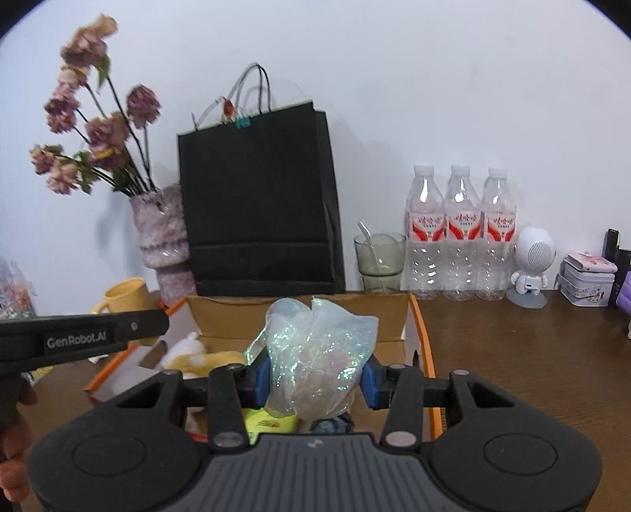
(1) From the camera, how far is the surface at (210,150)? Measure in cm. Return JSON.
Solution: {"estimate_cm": 41.5}
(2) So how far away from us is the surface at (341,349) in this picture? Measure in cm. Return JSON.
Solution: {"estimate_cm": 12.5}
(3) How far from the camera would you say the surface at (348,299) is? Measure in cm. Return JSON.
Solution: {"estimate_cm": 37.3}
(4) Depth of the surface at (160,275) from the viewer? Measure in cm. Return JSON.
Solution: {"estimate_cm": 53.5}
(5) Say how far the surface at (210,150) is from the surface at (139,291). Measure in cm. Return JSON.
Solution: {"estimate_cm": 29.1}
